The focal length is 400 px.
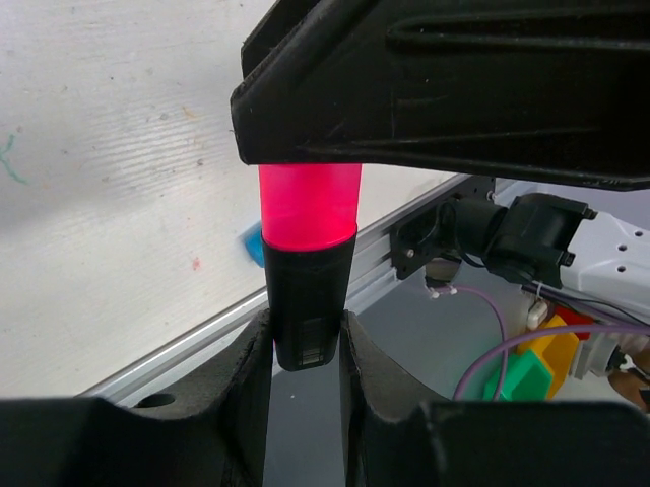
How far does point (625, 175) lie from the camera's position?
0.240ft

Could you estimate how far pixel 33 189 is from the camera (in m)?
0.204

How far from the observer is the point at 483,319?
2.173ft

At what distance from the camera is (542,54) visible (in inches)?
2.62

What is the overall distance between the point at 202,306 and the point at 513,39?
10.81 inches

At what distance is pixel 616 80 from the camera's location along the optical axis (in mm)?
68

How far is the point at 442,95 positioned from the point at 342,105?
0.018 m

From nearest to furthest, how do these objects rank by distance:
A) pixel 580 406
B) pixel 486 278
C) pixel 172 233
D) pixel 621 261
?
1. pixel 580 406
2. pixel 172 233
3. pixel 621 261
4. pixel 486 278

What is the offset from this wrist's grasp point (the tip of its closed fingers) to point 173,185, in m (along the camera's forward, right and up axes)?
(0.104, -0.093, 0.064)

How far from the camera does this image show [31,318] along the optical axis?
221mm

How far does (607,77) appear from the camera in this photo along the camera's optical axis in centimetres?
6.7

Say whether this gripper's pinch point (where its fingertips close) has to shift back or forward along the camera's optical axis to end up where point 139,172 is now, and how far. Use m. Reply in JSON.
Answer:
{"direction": "forward", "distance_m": 0.088}

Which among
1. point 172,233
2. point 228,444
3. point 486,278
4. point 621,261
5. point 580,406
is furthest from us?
point 486,278

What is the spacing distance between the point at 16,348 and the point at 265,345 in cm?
19.8

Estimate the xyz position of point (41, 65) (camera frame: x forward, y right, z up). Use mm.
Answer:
(191, -141, 88)

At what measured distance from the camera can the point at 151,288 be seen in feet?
0.867

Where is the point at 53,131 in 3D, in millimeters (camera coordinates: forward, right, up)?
(202, -143, 60)

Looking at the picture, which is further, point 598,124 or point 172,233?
point 172,233

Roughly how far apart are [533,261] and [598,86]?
1.129ft

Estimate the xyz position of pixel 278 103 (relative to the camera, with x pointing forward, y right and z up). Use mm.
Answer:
(72, -10, 26)

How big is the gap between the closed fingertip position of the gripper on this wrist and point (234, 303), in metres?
0.181

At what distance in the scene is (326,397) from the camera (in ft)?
1.402

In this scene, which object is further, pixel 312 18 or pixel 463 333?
pixel 463 333

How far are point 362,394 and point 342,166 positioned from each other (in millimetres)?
53

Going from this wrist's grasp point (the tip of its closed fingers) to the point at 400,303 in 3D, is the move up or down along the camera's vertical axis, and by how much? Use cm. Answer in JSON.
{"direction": "down", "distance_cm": 4.3}

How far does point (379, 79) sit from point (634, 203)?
0.691 metres

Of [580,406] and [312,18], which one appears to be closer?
[580,406]
